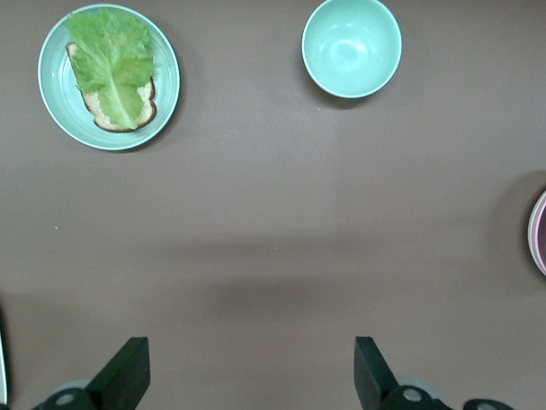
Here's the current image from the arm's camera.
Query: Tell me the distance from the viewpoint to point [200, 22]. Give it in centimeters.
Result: 51.0cm
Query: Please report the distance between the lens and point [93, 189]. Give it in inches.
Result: 21.0in
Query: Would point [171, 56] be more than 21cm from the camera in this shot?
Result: yes
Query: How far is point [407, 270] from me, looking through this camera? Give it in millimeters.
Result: 551mm
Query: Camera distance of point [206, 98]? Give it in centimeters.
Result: 52.1cm
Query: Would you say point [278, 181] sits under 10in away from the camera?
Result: no
